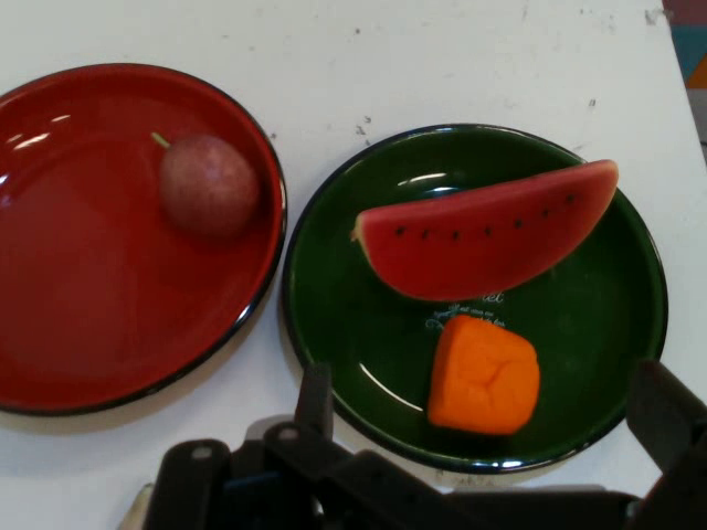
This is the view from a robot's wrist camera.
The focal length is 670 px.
Compute the real length of the watermelon slice near <486, 236>. In inches, please. A rough figure will do.
6in
What's the distance from my viewpoint to the green plate near <333, 332>, in inches? A rough figure will do.
16in
Guess how far the watermelon slice near <486, 236> is from the lens. In inches, please. A rough figure will do.
15in
How far is the red plate near <90, 320> from where the picture was taken, in inches? A rough figure will do.
17in
